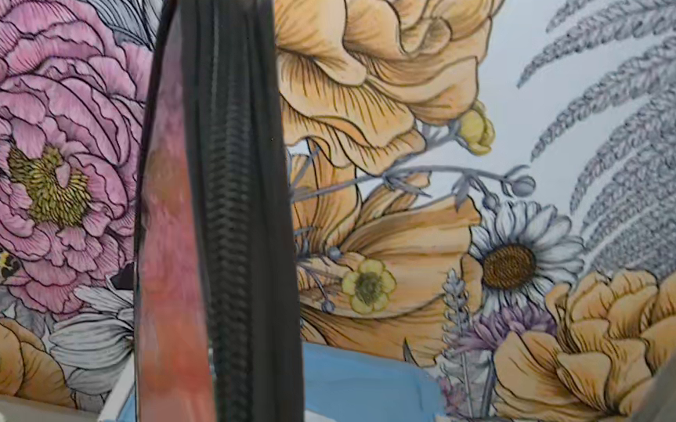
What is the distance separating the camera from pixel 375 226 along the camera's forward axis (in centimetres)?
57.7

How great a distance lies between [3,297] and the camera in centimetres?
61.4

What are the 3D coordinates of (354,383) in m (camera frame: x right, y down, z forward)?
(0.015, 0.176, 0.567)

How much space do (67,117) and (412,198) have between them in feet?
1.203

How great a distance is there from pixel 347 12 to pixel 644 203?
33.0 cm

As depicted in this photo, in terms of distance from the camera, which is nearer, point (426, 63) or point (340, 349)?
point (426, 63)

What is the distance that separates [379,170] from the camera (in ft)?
1.812

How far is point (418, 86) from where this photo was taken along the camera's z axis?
0.520 metres

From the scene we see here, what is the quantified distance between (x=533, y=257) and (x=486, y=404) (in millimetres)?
197

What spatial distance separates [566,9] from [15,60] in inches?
19.86

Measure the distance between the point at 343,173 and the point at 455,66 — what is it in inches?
5.24

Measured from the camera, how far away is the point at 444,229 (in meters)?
0.579

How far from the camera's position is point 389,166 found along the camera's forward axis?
21.66 inches

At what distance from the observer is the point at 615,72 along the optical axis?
20.38 inches

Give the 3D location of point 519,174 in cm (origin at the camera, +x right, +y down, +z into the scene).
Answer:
(16.7, -2.8, 55.5)

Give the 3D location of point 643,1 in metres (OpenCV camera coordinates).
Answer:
(0.234, -0.149, 0.494)

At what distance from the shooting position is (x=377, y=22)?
496 millimetres

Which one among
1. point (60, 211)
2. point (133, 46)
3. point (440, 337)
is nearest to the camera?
point (133, 46)

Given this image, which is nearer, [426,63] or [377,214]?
[426,63]

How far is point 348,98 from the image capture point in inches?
20.59

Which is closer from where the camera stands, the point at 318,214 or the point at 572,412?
the point at 318,214

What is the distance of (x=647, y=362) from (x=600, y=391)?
0.057 m

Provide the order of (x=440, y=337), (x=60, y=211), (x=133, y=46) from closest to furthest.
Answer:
(x=133, y=46)
(x=60, y=211)
(x=440, y=337)
